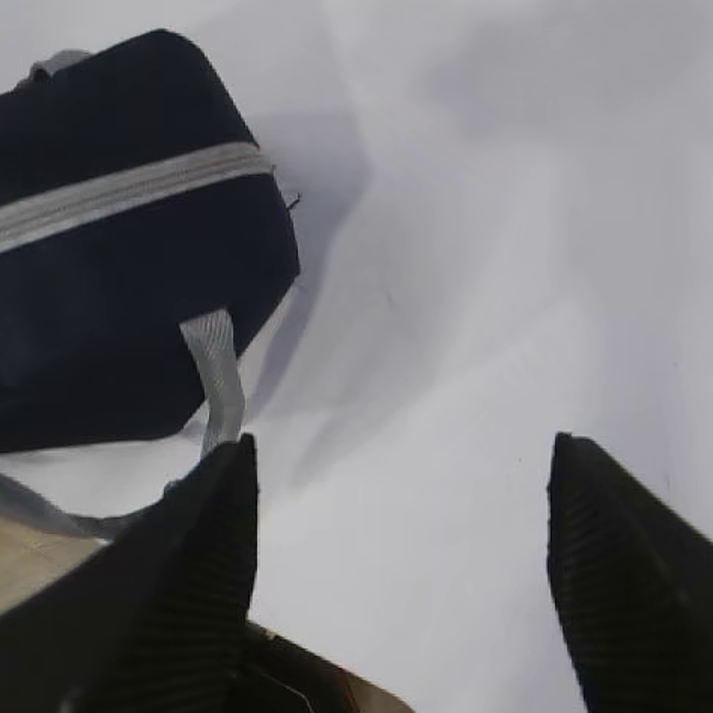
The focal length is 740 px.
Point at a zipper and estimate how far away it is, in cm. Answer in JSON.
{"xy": [24, 221], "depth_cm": 27.2}
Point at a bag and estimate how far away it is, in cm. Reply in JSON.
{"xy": [112, 251], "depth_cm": 28.1}
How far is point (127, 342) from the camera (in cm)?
28.8
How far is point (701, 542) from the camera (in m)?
0.088
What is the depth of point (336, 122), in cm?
50.7
